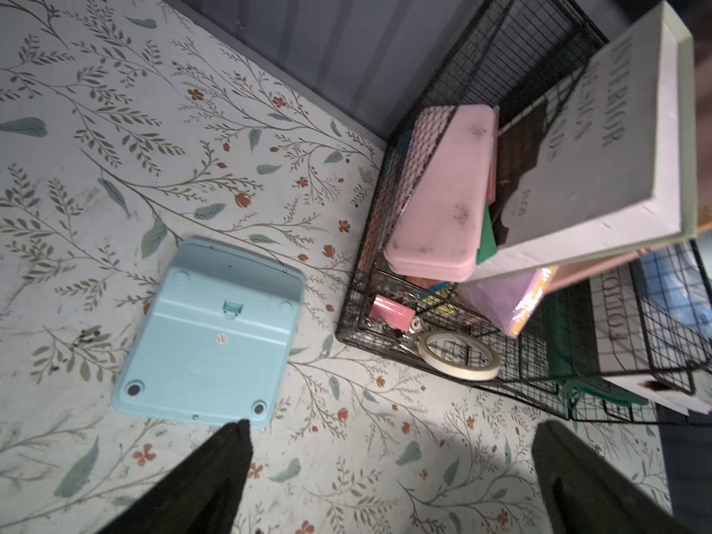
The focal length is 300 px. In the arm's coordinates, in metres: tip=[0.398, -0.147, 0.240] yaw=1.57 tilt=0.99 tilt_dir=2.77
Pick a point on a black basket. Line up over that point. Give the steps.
Black basket: at (526, 47)
Going straight down, the gripper lands at: (270, 420)
Offset right in the image ≈ 0.188 m
Offset up in the image ≈ 0.353 m
Image right, in the arm's axes = (cos(yaw), sin(yaw)) = (cos(1.57), sin(1.57)) = (0.001, 1.000)
Image up, in the arm's axes = (-sin(yaw), cos(yaw)) = (-1.000, 0.001)
Move = offset right × image right + offset up × image up = 0.188 × (0.001, 1.000) + 0.353 × (-1.000, 0.001) = (-0.353, 0.188) m
Goal = tip + move = (0.398, -0.147) + (-0.353, 0.188) = (0.045, 0.041) m
Length of the move = √((-0.353)² + 0.188²) = 0.400 m
Lined up before the move (within 0.02 m)? 0.400 ≥ 0.02, so no
